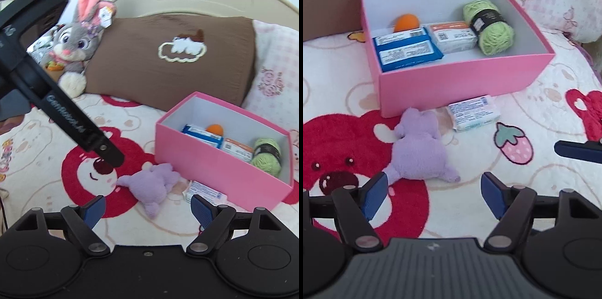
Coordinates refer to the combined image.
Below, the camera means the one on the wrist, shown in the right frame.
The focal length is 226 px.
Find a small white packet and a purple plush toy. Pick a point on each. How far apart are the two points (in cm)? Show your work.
Small white packet: pixel (472, 116), depth ≈ 34.3 cm
Purple plush toy: pixel (421, 153), depth ≈ 28.7 cm
Offset in the image plane ≈ 9.1 cm
Depth offset = 34.3 - 28.7 = 5.6 cm
Total distance = √(offset in the image plane² + depth offset²) = √(9.1² + 5.6²) = 10.7 cm
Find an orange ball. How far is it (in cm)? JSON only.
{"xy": [407, 22], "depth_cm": 39.2}
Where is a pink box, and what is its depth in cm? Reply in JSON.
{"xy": [460, 85], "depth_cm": 31.7}
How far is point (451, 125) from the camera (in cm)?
35.4
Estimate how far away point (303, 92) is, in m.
0.33
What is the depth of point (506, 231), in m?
0.07
